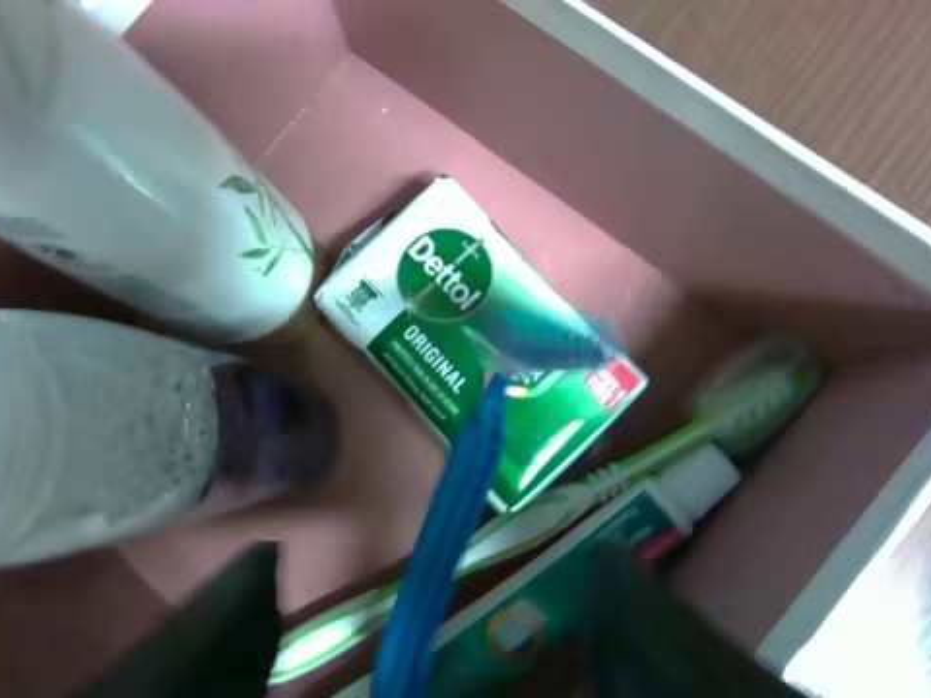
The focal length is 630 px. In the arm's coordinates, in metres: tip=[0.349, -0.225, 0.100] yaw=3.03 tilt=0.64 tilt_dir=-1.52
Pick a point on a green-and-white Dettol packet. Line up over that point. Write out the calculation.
Green-and-white Dettol packet: at (433, 270)
Where the gripper would land: (455, 515)
Error right in the image ≈ -0.005 m
Error up in the image ≈ 0.072 m
Image right, in the arm's axes = (cos(yaw), sin(yaw)) = (cos(3.03), sin(3.03)) = (-0.994, 0.111)
Image up, in the arm's axes = (-sin(yaw), cos(yaw)) = (-0.111, -0.994)
Move = error right × image right + error up × image up = -0.005 × (-0.994, 0.111) + 0.072 × (-0.111, -0.994) = (-0.003, -0.072) m
Goal = tip + move = (0.349, -0.225) + (-0.003, -0.072) = (0.346, -0.297) m
Distance to move = √((-0.003)² + (-0.072)²) = 0.072 m
Already lined up (within 0.02 m)? 0.072 ≥ 0.02, so no
